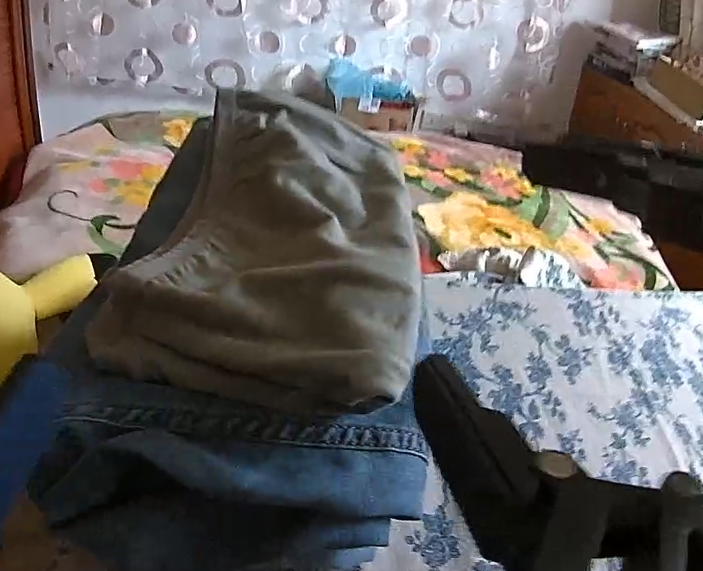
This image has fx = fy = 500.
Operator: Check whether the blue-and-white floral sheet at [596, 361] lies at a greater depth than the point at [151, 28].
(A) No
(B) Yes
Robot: A
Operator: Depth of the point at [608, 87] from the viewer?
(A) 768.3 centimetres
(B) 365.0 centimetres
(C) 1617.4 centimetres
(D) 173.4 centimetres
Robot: D
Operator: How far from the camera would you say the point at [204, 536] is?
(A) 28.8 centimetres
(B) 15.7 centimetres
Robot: B
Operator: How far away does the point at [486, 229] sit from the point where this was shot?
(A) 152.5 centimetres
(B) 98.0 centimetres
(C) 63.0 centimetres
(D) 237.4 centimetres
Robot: B
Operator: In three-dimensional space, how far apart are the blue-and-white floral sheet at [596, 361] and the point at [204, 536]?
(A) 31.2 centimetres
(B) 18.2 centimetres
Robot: A
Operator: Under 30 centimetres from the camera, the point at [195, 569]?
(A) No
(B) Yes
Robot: B
